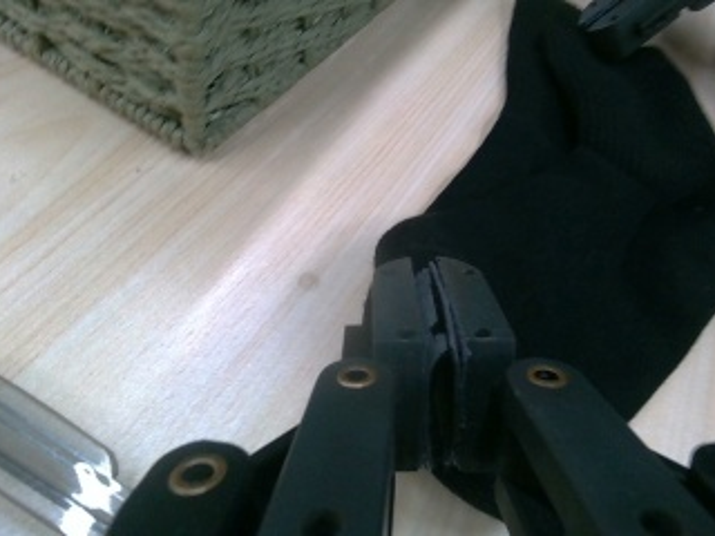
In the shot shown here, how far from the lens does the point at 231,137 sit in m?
0.162

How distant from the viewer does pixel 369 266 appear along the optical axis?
0.149 meters

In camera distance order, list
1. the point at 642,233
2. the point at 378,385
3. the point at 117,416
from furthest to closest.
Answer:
the point at 642,233
the point at 117,416
the point at 378,385

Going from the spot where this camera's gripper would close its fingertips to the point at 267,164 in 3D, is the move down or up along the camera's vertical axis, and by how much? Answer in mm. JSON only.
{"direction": "up", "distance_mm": 41}

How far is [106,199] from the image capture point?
0.458 ft

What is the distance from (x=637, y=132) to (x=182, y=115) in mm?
188

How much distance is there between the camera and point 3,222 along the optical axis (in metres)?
0.129

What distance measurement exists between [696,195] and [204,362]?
0.203 meters

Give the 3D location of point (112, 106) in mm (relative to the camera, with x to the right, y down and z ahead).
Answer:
(-76, -50, 153)

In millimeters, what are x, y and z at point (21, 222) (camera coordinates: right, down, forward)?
(-88, -12, 130)

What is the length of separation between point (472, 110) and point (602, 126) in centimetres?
5.9

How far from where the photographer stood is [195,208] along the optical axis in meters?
0.145

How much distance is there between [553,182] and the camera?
18.1 cm

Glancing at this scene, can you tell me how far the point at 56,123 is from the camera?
14.9 cm

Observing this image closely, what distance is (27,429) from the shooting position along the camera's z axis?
0.106 meters

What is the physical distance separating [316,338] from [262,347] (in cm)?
1.5

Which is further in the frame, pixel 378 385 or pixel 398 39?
pixel 398 39

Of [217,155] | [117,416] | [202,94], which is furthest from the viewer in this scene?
[217,155]

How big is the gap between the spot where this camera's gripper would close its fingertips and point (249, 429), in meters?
0.052

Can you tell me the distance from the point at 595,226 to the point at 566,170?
27 mm

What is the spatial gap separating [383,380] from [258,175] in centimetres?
10.5

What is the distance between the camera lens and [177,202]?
0.145 m

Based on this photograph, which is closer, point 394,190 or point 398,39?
point 394,190

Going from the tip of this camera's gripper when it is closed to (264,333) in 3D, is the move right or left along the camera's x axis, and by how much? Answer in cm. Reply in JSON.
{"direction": "left", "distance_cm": 3.9}

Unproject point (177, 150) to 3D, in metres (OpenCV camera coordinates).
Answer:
(-0.056, -0.037, 0.154)

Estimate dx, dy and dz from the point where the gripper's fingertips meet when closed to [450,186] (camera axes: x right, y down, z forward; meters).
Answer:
(0.019, -0.037, 0.060)
